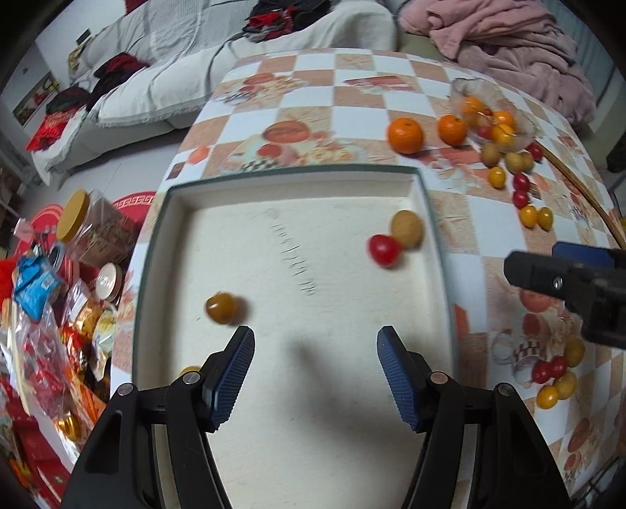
In a horizontally flipped copy of this photo, is the tan round fruit at (407,229) to the right or left of the dark yellow tomato at (221,308)? Format: JSON

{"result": "left"}

As a shutter curtain closes across the frame starting from the left, which is hidden last, the dark yellow tomato at (221,308) or the red tomato at (384,251)? Format: JSON

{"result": "the red tomato"}

Is a right pan the correct fix for the white tray at (425,188) being off-centre? Format: JSON

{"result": "yes"}

